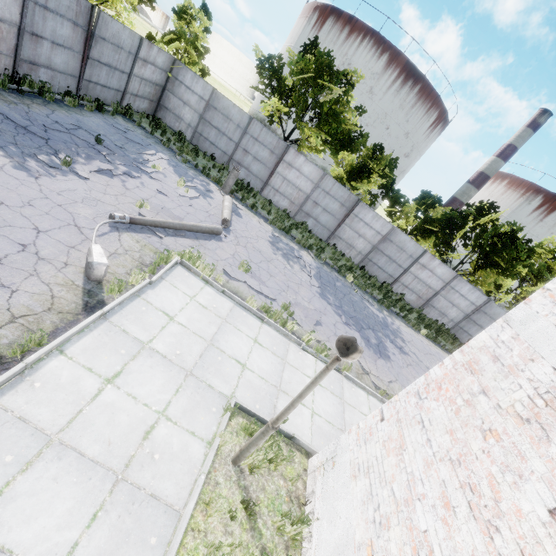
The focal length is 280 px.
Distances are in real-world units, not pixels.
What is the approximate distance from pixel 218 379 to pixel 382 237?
1641 cm

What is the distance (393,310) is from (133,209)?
590 inches

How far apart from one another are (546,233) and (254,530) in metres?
102

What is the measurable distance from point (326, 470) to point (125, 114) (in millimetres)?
18578

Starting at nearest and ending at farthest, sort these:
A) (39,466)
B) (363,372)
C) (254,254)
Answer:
(39,466), (363,372), (254,254)

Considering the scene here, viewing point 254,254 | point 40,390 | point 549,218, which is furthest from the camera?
point 549,218

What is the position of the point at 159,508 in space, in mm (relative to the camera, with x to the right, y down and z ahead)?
(-1598, 3108, 3746)

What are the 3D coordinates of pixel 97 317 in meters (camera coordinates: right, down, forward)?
(-3.38, 0.74, 5.22)

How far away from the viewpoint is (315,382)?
136 inches

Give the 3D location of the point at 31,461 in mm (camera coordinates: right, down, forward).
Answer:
(-2997, 2236, 3383)

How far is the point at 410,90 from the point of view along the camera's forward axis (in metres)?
67.1

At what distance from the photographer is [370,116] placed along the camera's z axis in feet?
228

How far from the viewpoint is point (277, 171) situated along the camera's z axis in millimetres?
18734

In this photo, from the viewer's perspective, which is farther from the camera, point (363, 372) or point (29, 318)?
point (363, 372)

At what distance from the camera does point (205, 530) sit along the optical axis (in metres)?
3.86

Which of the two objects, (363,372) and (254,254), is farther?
(254,254)

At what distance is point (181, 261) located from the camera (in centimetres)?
810

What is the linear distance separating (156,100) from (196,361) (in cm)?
1900

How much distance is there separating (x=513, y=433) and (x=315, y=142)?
67.0 ft

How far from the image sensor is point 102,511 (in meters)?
3.41

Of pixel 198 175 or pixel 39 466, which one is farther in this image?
pixel 198 175

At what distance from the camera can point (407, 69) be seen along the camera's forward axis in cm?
6488

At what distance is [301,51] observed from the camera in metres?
17.1
